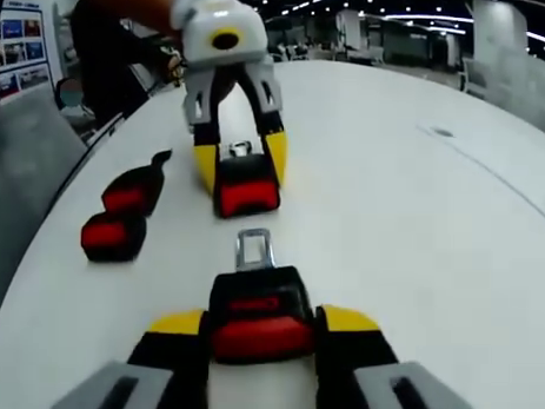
Prompt: Which one is farther, camera-wise: pixel (427, 55) or pixel (299, 68)?
A) pixel (299, 68)
B) pixel (427, 55)
Response: B)

Prompt: Which one is farther, camera-wise: pixel (345, 88) or pixel (214, 80)?
A) pixel (214, 80)
B) pixel (345, 88)
Response: B)

Prompt: Which one is farther, camera-wise: pixel (440, 117) or pixel (393, 81)?
A) pixel (393, 81)
B) pixel (440, 117)
Response: A)

Prompt: Distance of pixel (215, 221) from the lens?
A) 201 millimetres
B) 45 millimetres
C) 123 millimetres
D) 75 millimetres
Response: A)

Prompt: Please give distance of pixel (215, 221) from pixel (440, 117).
A) 717 millimetres
B) 322 millimetres
C) 1071 millimetres
D) 481 millimetres
Response: D)

